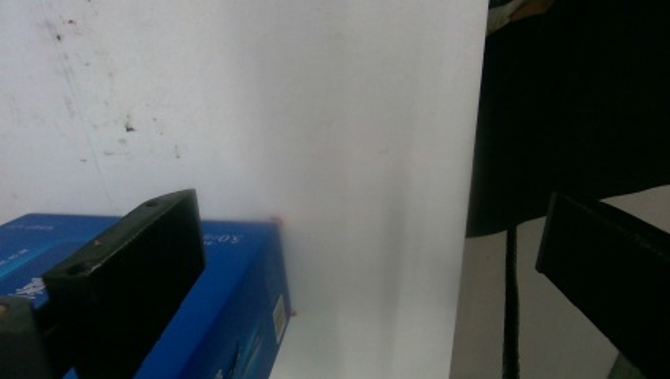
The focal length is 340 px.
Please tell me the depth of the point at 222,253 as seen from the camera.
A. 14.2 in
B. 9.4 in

B

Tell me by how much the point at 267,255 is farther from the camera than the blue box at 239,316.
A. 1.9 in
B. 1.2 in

A

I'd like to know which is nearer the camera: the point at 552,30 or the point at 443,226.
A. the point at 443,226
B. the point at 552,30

A

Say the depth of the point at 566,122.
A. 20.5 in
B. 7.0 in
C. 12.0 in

C

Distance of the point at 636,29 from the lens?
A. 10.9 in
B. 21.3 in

A

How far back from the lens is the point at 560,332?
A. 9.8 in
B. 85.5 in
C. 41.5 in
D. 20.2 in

C

